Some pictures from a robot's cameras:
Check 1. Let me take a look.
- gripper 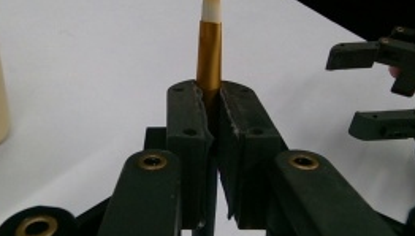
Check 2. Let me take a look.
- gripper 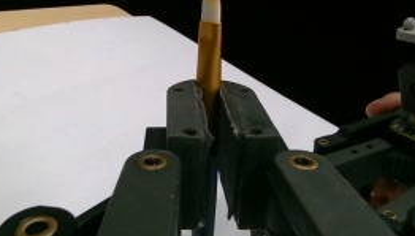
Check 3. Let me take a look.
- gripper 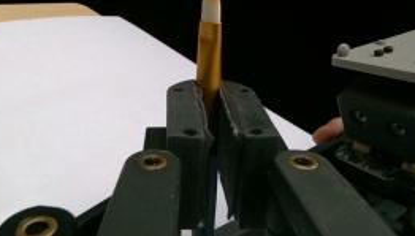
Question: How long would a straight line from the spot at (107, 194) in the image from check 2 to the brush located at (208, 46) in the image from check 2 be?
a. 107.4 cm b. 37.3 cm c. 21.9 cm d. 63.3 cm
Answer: c

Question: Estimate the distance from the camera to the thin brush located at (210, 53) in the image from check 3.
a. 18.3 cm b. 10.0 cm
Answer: b

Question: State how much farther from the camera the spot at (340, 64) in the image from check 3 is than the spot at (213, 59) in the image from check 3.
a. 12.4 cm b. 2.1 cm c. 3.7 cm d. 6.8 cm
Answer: d

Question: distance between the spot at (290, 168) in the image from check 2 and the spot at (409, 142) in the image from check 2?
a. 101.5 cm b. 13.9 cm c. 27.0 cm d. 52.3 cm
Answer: b

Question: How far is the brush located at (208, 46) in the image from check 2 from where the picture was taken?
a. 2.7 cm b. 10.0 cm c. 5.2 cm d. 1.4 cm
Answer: b

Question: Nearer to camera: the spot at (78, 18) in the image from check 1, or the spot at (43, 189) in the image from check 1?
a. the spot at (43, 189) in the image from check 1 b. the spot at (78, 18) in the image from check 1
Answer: a

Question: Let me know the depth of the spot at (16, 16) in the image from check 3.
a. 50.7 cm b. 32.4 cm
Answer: a

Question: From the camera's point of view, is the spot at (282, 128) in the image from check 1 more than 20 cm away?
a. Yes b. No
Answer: a

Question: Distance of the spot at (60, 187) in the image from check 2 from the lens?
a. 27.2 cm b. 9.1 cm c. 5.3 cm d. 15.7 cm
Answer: a

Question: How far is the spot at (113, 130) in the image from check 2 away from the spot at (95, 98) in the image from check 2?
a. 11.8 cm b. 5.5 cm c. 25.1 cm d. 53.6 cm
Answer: b

